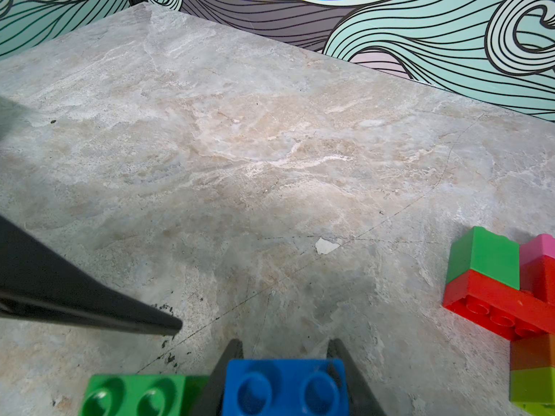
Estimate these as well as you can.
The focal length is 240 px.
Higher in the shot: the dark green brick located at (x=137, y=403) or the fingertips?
The fingertips.

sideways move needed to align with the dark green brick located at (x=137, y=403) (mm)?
45 mm left.

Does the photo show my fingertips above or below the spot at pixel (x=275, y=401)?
Above.

